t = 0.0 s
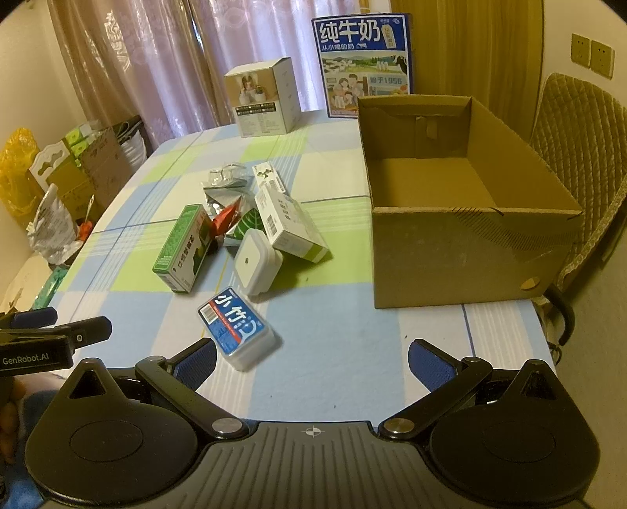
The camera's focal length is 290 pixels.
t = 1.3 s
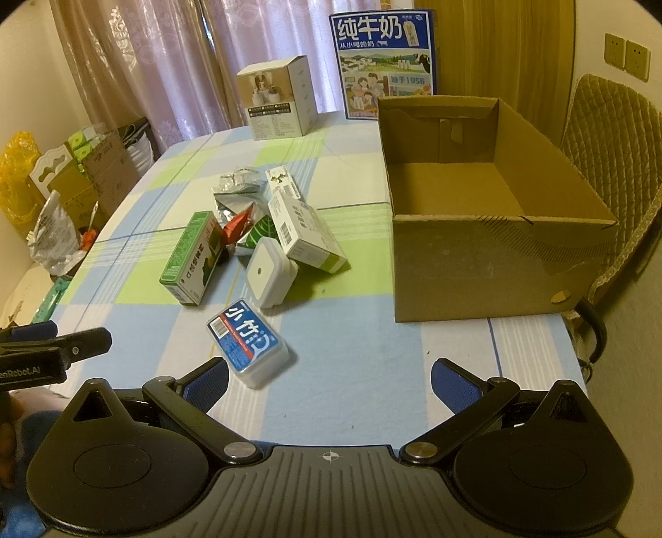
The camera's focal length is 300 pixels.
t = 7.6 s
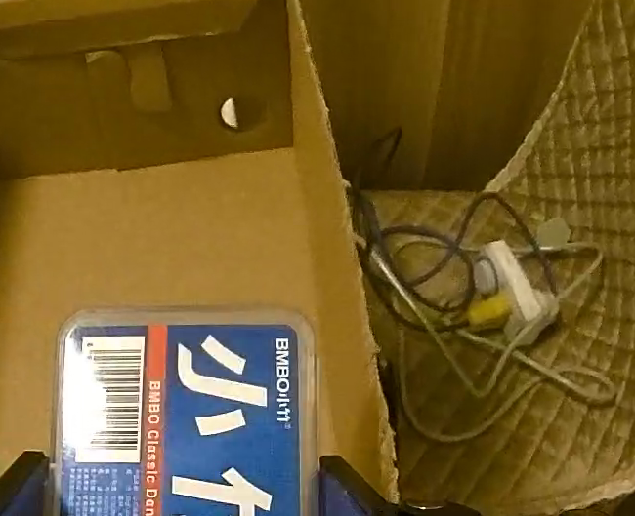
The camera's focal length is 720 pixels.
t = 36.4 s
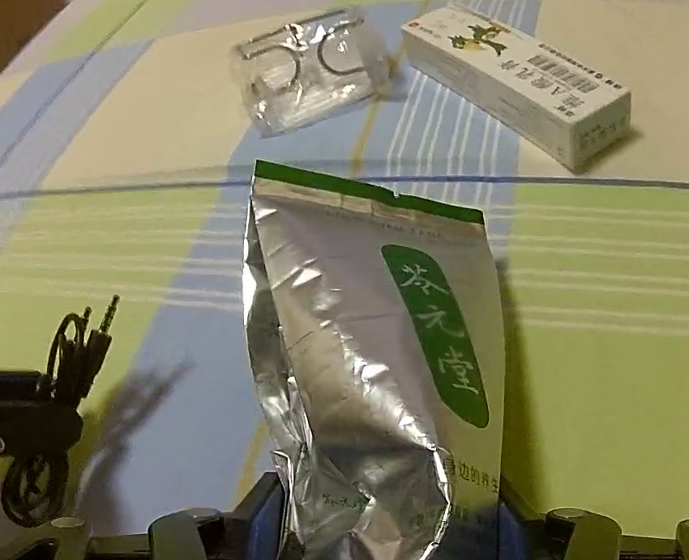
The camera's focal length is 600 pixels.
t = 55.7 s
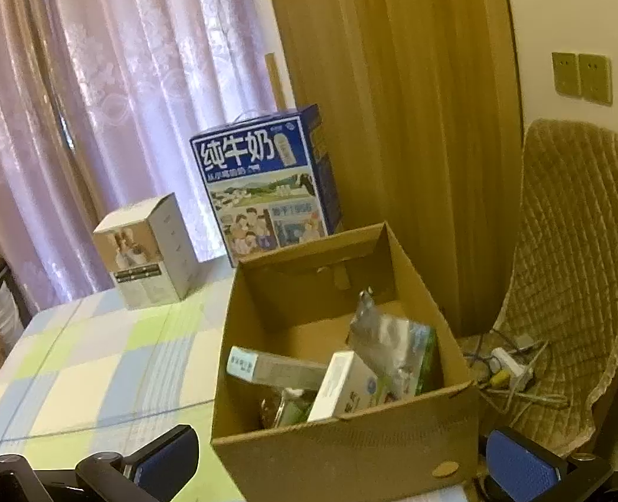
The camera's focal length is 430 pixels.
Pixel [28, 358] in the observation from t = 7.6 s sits 34 centimetres from the camera.
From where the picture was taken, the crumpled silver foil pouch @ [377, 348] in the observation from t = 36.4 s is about 12 centimetres away.
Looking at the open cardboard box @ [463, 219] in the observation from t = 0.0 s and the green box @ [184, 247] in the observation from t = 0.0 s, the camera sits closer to the open cardboard box.
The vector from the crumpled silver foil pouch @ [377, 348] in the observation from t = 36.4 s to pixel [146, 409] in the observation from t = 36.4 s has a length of 14 centimetres.
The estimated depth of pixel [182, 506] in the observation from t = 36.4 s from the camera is 20 centimetres.
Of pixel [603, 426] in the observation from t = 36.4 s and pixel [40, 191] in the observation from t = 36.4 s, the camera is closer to pixel [603, 426] in the observation from t = 36.4 s.
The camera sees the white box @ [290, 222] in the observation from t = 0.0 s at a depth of 35 centimetres.
